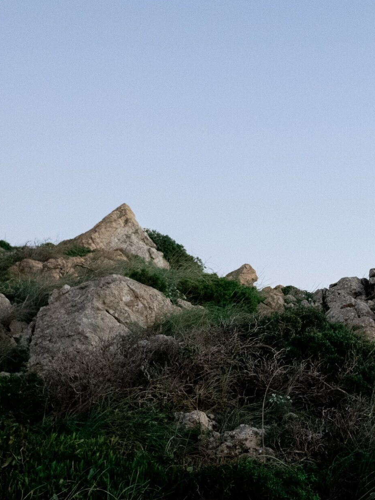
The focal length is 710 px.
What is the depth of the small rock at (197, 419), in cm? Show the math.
Opposite edges: (174, 415), (214, 423)
True span ≈ 32.0 cm
Span in the image = √((214 - 174)² + (423 - 415)²) = 41 px
Distance = focal length · true span / span in the image = 710 · 32.0 / 41 = 554.1 cm
